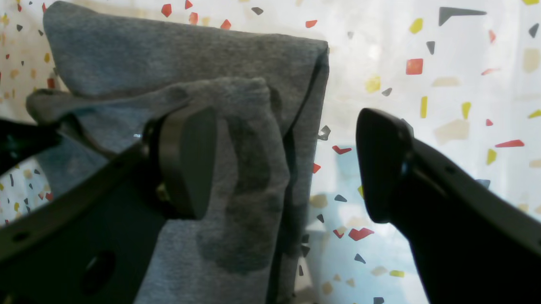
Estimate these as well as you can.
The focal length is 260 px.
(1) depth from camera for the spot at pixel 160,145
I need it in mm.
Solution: 76
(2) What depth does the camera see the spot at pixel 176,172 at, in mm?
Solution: 76
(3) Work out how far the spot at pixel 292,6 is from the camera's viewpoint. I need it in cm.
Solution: 17.2
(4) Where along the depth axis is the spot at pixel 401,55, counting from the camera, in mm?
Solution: 156
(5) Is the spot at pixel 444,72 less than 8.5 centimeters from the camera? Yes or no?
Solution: No
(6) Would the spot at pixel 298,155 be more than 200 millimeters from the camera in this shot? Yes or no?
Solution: No
